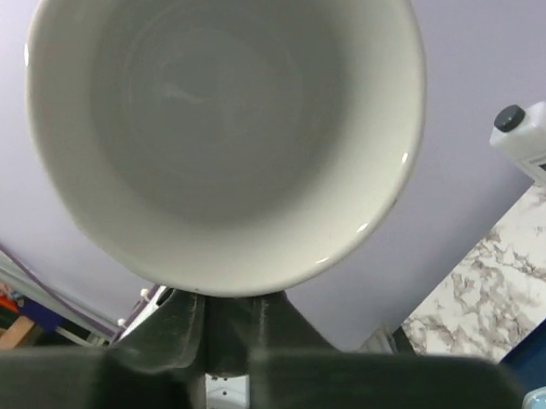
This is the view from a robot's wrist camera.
camera range to the point at 163,76: 0.137 meters
camera-to-point at 261,82 distance: 0.144 meters
the point at 491,364 to the point at 357,183 dist: 0.085 meters
